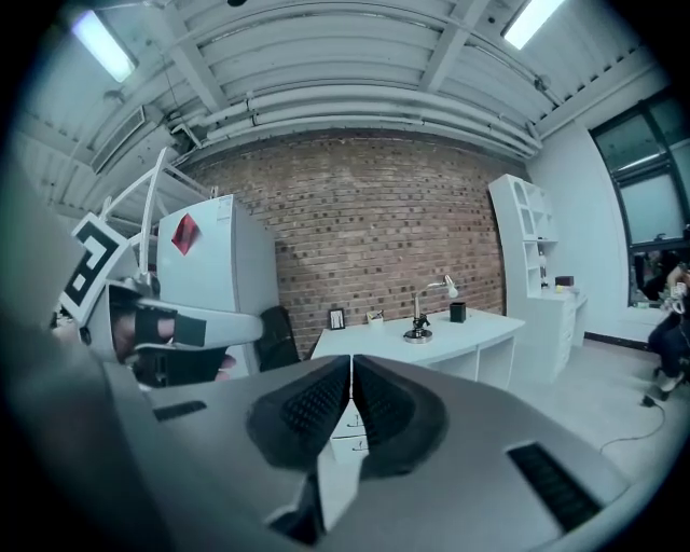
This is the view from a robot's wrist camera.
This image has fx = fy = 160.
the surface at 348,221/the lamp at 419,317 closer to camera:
The lamp at 419,317.
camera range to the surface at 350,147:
4 ft.
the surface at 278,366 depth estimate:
3 ft.
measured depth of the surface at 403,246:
4 ft.
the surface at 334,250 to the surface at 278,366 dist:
3 ft.
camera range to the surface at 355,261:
4 ft.
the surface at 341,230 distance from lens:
4 ft.
